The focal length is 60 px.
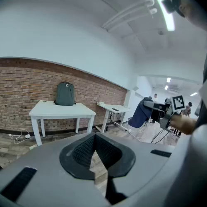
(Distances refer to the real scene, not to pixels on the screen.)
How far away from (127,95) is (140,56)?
1.788m

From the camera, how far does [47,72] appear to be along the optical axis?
2.402 feet

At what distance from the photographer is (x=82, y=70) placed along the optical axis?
3.373 ft

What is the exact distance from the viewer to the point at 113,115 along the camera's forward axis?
7.361 ft

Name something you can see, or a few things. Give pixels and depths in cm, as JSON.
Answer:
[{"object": "backpack", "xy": [64, 94], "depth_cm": 82.3}]

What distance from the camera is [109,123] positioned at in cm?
220.0

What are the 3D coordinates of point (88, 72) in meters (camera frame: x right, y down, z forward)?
(-0.282, -0.614, 1.114)

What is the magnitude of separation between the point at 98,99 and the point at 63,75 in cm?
98.0

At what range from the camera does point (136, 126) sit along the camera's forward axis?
304 millimetres

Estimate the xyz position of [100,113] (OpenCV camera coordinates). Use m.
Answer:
(-0.074, 0.280, 1.782)

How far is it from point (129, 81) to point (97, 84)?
1377mm

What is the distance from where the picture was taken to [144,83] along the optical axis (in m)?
3.245

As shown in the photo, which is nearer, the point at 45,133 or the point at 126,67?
the point at 45,133

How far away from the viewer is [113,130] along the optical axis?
1.905m

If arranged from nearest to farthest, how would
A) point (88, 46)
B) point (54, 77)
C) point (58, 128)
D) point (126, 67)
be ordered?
point (54, 77)
point (88, 46)
point (58, 128)
point (126, 67)

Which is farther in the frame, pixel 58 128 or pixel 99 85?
pixel 99 85

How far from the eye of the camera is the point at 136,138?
1625mm

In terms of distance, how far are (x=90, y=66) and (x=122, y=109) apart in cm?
123.6
